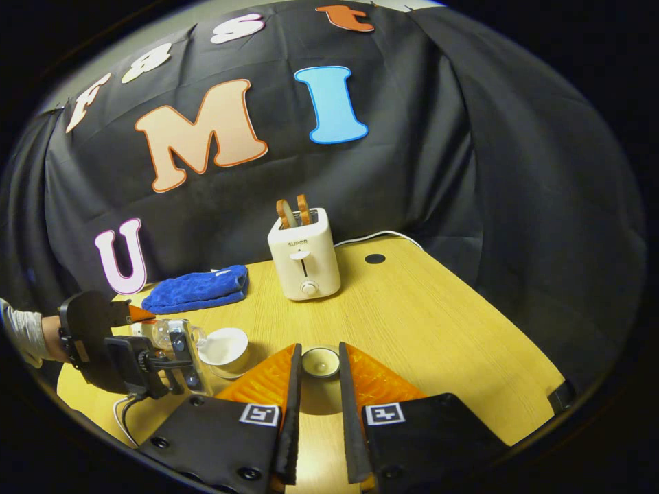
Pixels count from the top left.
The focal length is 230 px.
Can you estimate how far the spot at column 357, row 130 is from the spot at column 390, row 365 (centimetres)? Number only. 63.6
does the camera sit more than 34 cm from the spot at column 390, row 365 No
What's the z-distance of the spot at column 229, row 362 from the camera (centimetres)? Number only. 24.4
Estimate depth: the spot at column 146, row 228. [centimetres] Number only. 57.5
Let me check the distance from the spot at column 418, row 125 to the spot at column 201, row 324. [centimetres] Number only. 84.5
What distance is the spot at column 418, row 125 from the camera at (centimetres)? Number only. 53.1
